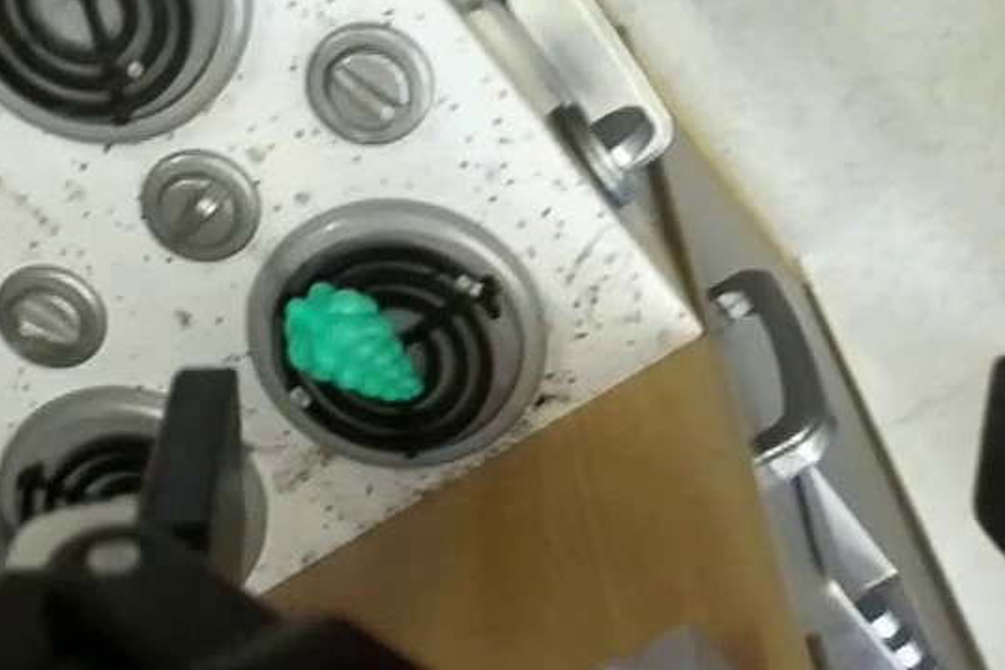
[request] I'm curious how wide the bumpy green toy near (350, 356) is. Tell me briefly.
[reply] I'd estimate 3.9 cm.
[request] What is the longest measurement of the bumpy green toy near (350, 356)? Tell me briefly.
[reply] Around 5.8 cm, longest side.
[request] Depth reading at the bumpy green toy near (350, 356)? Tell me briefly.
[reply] Looks like 56.6 cm.
